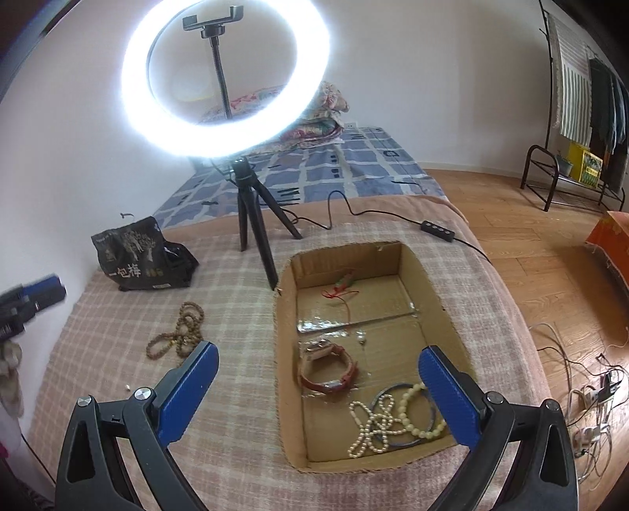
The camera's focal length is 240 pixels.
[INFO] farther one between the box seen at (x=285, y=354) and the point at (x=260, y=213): the point at (x=260, y=213)
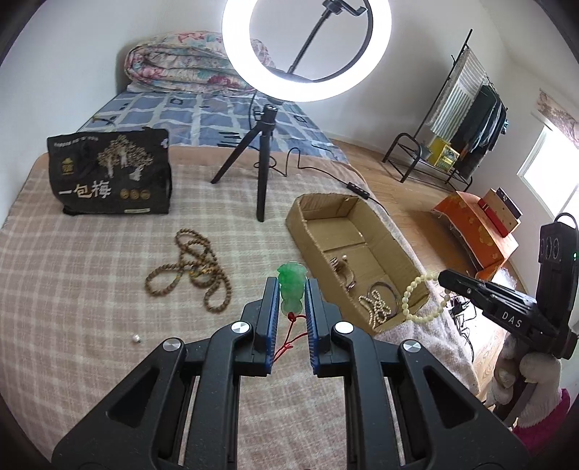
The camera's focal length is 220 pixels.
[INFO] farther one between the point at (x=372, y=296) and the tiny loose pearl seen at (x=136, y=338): the point at (x=372, y=296)
